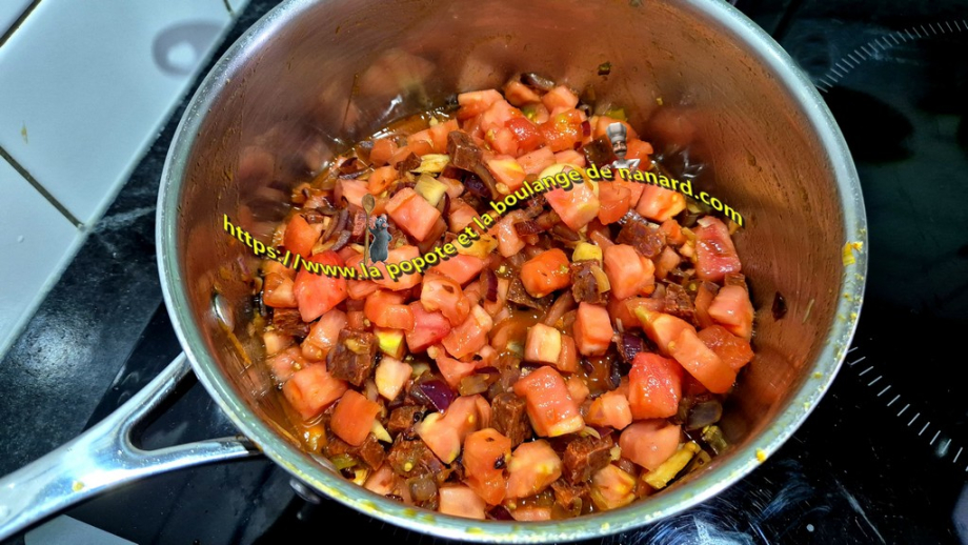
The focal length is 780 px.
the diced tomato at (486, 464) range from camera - 21.0 cm
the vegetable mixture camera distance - 24.6 cm
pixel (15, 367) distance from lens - 25.3 cm
